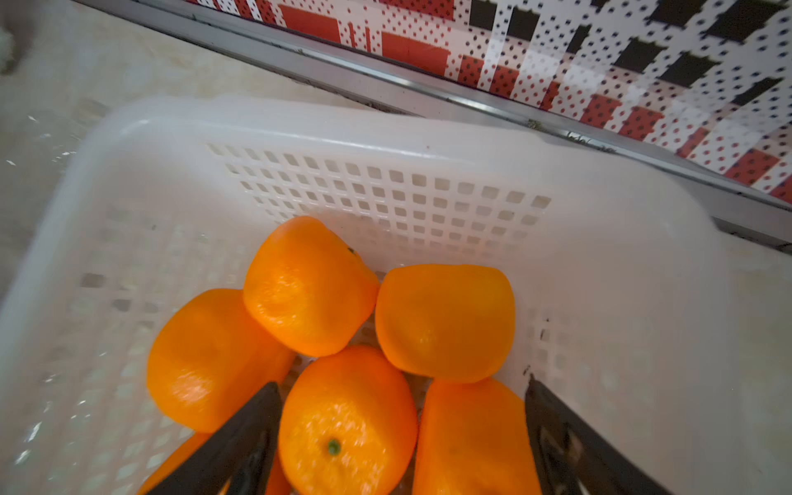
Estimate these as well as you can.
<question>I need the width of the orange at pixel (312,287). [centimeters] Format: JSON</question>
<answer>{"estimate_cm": 6.3}</answer>
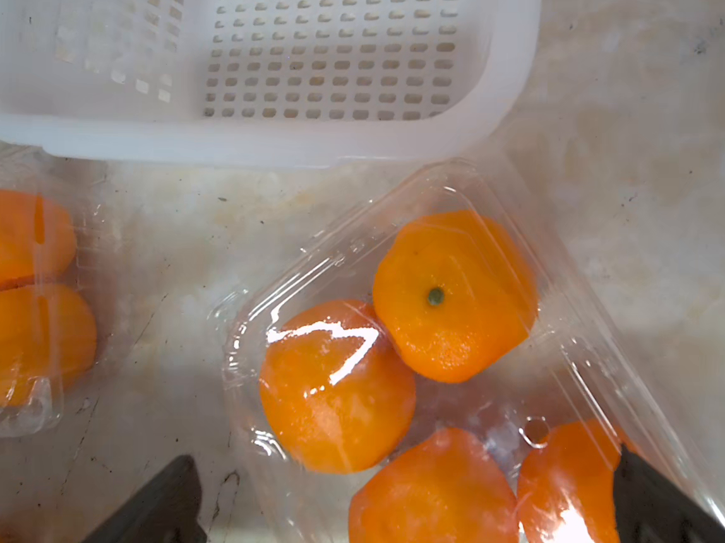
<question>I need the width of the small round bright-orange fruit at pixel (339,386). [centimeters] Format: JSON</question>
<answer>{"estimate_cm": 6.5}</answer>
